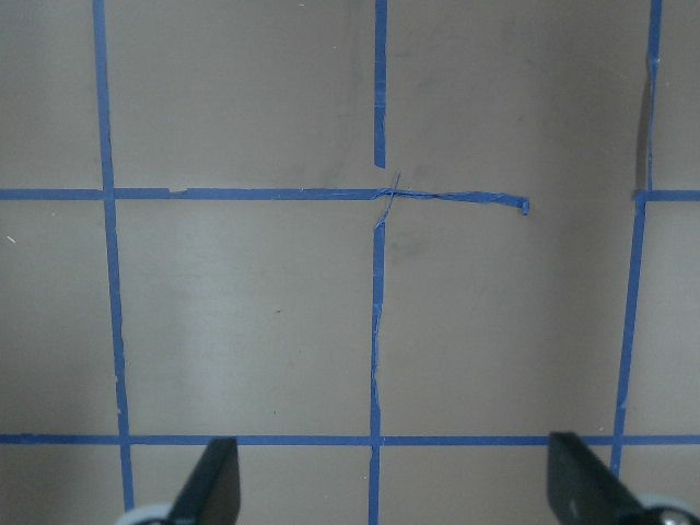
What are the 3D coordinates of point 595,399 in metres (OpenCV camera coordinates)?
(0.239, 0.133, 0.497)

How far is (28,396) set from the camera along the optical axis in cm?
49.4

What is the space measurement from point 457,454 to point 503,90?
35.0 centimetres

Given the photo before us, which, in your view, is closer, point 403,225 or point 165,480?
point 403,225

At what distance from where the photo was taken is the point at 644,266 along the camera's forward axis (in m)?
0.475

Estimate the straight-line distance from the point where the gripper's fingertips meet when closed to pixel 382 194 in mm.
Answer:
326

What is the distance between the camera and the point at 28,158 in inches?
17.93

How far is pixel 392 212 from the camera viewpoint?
0.466 metres

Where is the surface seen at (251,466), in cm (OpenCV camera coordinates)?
(-10.0, 20.2, 50.7)

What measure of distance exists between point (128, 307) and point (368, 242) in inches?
9.23

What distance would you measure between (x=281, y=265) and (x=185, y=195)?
4.24 inches

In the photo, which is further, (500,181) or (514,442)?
(514,442)

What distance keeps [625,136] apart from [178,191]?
1.330ft

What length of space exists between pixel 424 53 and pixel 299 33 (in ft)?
0.362

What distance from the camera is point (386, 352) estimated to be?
0.488 metres

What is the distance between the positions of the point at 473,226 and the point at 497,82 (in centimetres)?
12.8

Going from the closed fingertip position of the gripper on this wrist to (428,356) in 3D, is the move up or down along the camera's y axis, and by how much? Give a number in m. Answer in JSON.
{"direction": "down", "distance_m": 0.030}

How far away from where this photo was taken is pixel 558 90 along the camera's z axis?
44.8 cm

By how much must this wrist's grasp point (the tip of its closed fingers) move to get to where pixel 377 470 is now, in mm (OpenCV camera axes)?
(14, 149, 349)

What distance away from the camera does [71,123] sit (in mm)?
450

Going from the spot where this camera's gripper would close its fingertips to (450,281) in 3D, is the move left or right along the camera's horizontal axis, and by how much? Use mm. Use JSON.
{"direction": "right", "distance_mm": 80}

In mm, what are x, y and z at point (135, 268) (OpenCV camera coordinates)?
(-202, 4, 473)

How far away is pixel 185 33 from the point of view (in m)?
0.438

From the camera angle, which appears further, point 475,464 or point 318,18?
point 475,464

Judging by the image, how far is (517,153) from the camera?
1.500 feet
